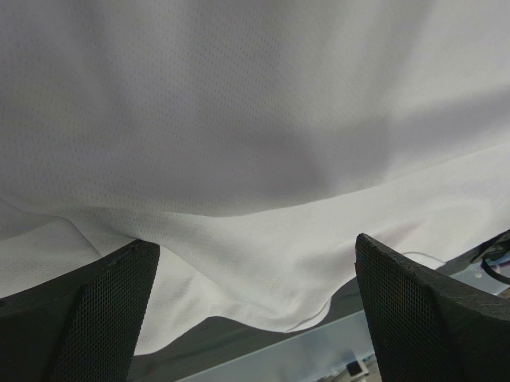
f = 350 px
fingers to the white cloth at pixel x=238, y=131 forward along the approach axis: 1.5 centimetres
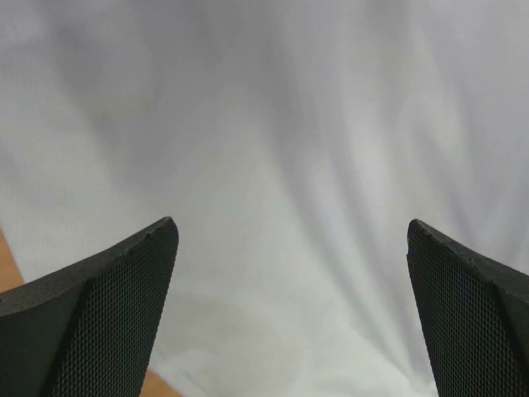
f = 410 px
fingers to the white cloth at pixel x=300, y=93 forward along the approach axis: 7.4 centimetres
